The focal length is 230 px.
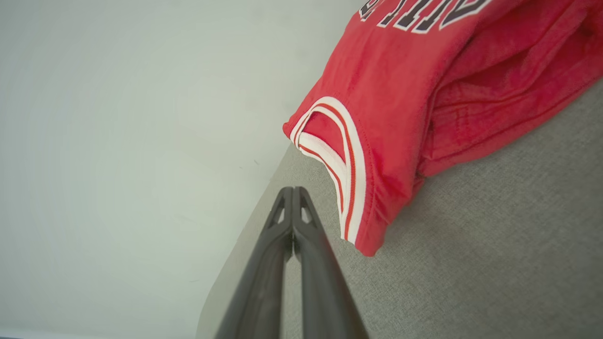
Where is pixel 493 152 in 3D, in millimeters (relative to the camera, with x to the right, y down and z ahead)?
(107, -9, 125)

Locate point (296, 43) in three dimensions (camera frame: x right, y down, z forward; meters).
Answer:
(-0.009, -0.269, 0.498)

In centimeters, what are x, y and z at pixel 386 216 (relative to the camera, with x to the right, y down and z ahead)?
(5.2, 3.0, 13.9)

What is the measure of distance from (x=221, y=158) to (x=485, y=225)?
59.2cm

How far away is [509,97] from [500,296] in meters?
0.093

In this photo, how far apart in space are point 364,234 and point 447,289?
52 millimetres

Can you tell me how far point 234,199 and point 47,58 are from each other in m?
0.524

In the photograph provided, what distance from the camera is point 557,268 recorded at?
8.9 cm

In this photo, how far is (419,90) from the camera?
4.52 inches

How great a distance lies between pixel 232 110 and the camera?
0.558 m

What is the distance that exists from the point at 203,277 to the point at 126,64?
743mm

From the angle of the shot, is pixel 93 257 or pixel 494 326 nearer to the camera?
pixel 494 326

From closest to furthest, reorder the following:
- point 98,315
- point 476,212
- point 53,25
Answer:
point 476,212
point 53,25
point 98,315

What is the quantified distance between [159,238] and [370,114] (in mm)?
822

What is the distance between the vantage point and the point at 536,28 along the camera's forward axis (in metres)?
0.101

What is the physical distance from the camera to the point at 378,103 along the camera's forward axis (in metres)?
0.142

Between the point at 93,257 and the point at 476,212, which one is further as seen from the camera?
the point at 93,257

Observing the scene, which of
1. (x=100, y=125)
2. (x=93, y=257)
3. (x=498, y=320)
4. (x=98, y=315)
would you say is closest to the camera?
(x=498, y=320)

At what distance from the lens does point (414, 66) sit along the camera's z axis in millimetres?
122

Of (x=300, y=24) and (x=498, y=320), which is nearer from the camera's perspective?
(x=498, y=320)

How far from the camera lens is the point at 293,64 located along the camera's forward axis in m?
0.521

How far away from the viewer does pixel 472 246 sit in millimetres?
120

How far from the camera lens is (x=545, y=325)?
8.6cm
